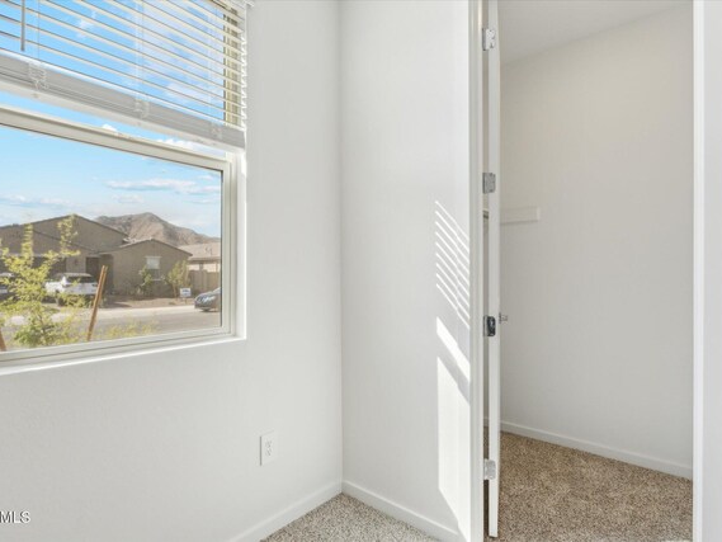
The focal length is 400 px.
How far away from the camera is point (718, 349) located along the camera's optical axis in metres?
1.15

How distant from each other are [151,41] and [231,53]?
344mm

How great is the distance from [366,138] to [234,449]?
5.17 feet

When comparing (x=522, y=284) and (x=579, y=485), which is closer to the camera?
(x=579, y=485)

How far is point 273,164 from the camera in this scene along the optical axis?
5.99ft

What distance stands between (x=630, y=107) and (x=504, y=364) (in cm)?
191

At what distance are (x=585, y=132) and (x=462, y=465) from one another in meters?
2.30

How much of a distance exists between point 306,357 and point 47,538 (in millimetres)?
1114

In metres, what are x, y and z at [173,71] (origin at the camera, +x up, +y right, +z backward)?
(0.75, -0.71, -1.49)

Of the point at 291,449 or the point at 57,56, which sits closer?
the point at 57,56

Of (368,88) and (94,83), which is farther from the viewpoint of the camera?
(368,88)

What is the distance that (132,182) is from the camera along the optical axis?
56.4 inches

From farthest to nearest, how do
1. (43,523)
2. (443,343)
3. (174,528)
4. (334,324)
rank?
(334,324), (443,343), (174,528), (43,523)

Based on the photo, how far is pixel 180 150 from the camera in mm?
1558

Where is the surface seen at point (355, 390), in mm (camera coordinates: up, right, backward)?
(-625, -30, -2104)

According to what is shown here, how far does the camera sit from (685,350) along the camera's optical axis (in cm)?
241

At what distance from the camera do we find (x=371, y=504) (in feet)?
6.57

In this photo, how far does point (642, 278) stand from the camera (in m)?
2.54

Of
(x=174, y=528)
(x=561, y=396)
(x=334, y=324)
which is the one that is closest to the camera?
(x=174, y=528)

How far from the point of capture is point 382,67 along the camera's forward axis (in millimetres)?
2000

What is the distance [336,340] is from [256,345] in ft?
1.72

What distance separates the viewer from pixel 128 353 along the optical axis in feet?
4.46

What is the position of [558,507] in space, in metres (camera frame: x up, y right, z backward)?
(-1.18, 0.98, -2.05)
